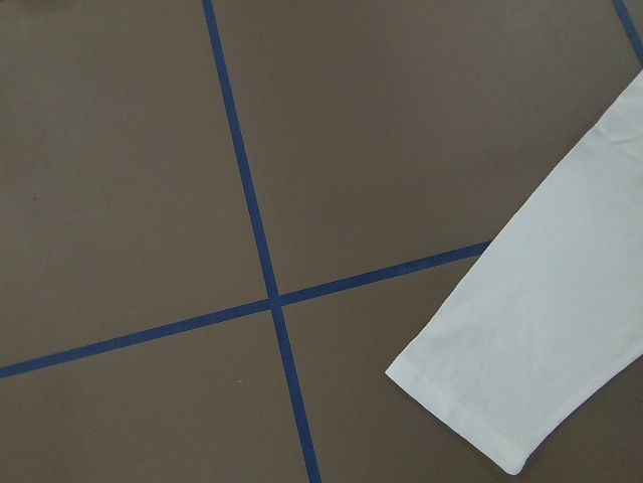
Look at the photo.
Measured point to point, the cuff near 462,415 and the point at 48,183 are 45 centimetres apart.
The 3D distance between the point at 39,256 and the point at 180,111 comes to 20 centimetres.
Of the point at 39,256 and the cuff near 462,415, the more distant from the viewpoint is the point at 39,256.
The estimated depth of the point at 411,186 from the camera is 44 centimetres.
The range from the camera to the point at 203,326 is 42 centimetres.
From where the picture was taken, the point at 180,111 is about 47 centimetres away.
